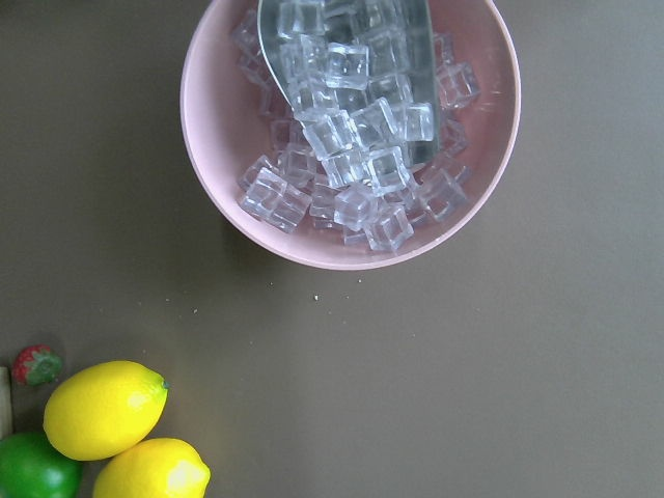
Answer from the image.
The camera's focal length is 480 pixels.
What's the depth to the surface at (139, 364) (inches)? No need to be exact. -> 15 inches
Give the 3D distance separating the surface at (532, 185) and the surface at (139, 364). Measure in inches. No need to be exact. -> 13 inches
I'm checking: the surface at (532, 185) further than 9 inches from the camera? -> yes
distance from the surface at (24, 366) to the surface at (449, 92) (inches)? No need to be exact. -> 15 inches
From where this photo was taken, how far away is the surface at (598, 427) (inches)? No need to be exact. -> 15 inches
Quick one: depth of the surface at (283, 193) (inches)? No need to be exact. -> 13 inches
